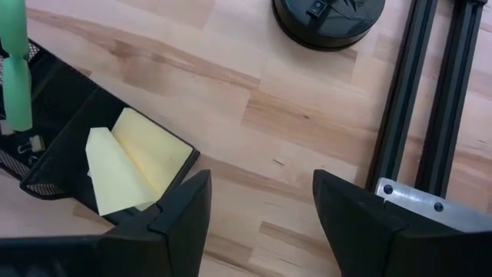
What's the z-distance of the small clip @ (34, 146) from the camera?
9.8 inches

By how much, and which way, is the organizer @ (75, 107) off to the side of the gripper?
left by 6.1 inches

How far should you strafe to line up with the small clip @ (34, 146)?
left by 8.7 inches

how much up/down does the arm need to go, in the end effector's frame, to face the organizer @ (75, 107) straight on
up by 0.2 inches

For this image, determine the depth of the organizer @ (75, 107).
8.4 inches

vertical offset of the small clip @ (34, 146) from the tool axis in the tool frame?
down by 1.6 inches

